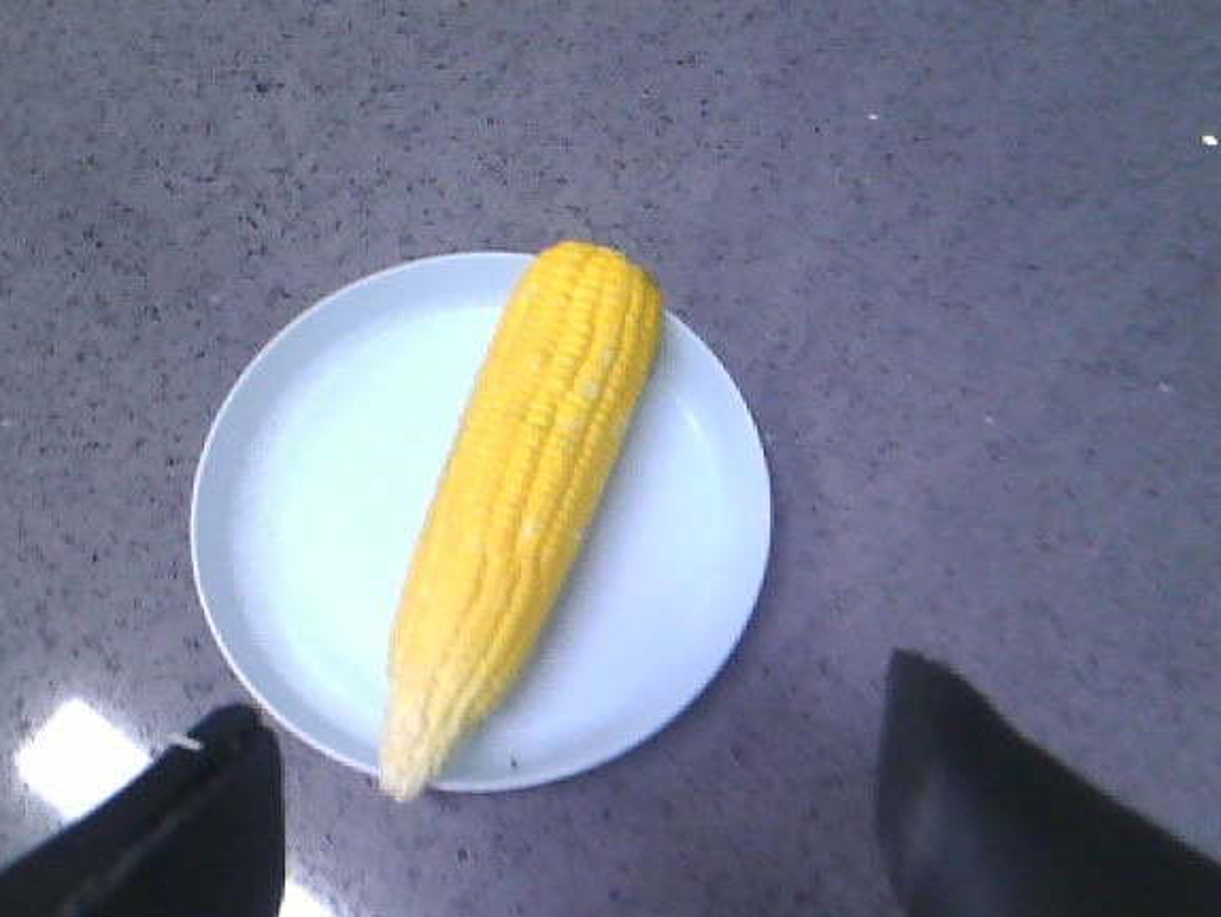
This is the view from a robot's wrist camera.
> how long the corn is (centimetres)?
17.5 cm
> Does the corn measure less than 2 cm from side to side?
No
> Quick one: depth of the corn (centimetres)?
31.6 cm
